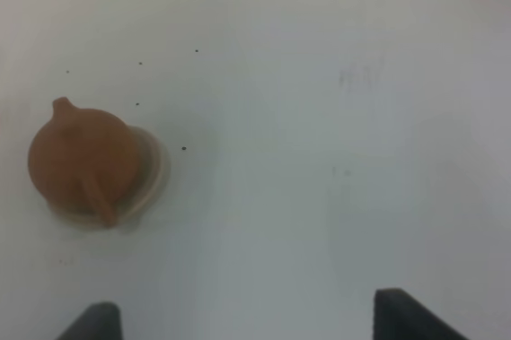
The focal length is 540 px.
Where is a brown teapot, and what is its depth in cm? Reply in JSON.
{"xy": [80, 158], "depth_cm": 42.3}
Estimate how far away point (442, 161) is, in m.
0.411
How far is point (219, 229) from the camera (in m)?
0.427
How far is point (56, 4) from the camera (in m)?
0.711
